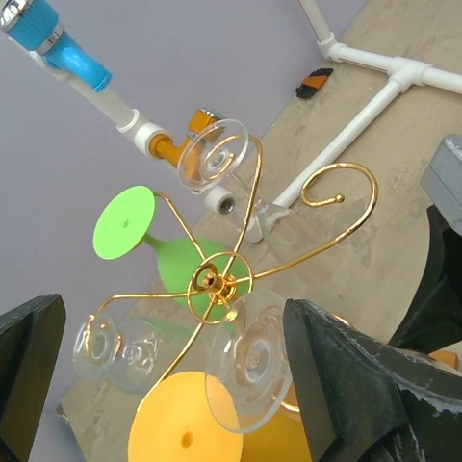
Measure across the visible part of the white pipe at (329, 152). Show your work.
Actual size ≈ 27.4 cm
Opposite edges: (278, 204), (399, 82)
Size in the image = √((399 − 278)² + (204 − 82)²) = 172 px
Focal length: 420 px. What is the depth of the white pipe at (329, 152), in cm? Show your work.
Distance from the camera = focal length × actual size / size in the image = 420 × 27.4 / 172 = 66.9 cm
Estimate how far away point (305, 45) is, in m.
0.801
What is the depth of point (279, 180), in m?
0.748
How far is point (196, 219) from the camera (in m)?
0.822
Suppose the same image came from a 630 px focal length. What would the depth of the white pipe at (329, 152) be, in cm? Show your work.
Distance from the camera = focal length × actual size / size in the image = 630 × 27.4 / 172 = 100.4 cm
